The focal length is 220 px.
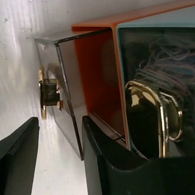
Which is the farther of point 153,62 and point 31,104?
point 31,104

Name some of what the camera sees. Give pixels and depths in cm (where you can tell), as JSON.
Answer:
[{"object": "partly pulled-out clear drawer", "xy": [66, 86]}, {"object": "gold handle", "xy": [47, 94], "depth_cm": 15.0}]

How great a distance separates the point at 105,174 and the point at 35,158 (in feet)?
0.268

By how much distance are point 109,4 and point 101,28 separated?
74 mm

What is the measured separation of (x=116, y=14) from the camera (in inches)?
7.62

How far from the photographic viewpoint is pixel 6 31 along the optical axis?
0.534 ft

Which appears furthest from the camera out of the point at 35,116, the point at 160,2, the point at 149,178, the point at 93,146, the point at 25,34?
the point at 160,2

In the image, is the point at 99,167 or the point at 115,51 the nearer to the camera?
the point at 99,167

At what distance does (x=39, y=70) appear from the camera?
7.23 inches

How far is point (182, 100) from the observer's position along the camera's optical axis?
9.3 centimetres

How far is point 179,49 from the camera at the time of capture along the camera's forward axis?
0.086 meters

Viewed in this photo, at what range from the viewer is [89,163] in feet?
0.327

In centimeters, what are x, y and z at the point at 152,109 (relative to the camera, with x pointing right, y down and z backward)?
(2.3, 0.5, -9.5)

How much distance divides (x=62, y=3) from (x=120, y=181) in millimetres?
165

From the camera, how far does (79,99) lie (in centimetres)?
21.0

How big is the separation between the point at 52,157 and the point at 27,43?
0.377 ft

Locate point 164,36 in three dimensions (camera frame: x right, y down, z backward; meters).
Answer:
(0.027, -0.024, -0.090)

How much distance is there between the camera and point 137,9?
20.6 centimetres
